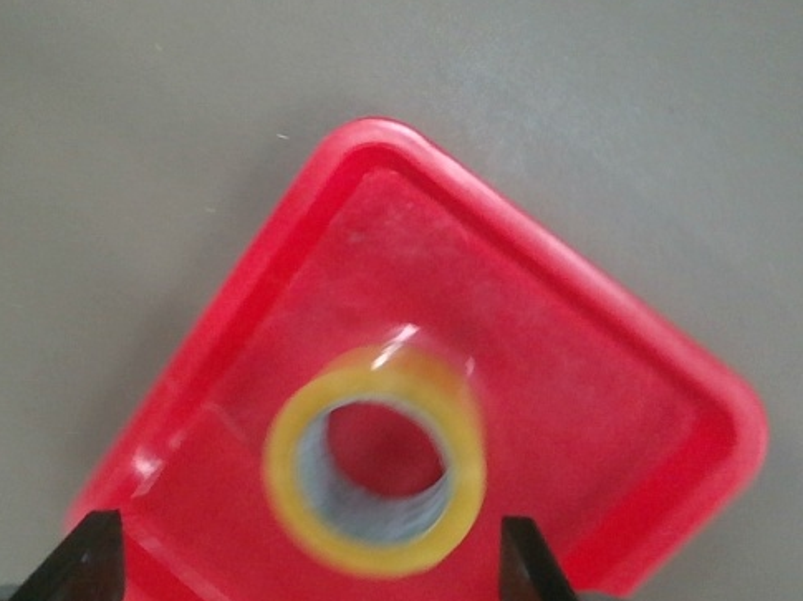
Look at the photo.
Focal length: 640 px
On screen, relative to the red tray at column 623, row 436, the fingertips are lower.
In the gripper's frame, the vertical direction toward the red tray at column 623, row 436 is down.
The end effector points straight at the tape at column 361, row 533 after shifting 1.3 centimeters to the right and 8.5 centimeters down.
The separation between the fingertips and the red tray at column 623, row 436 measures 23.3 centimeters.
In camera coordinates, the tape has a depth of 33.7 centimeters.
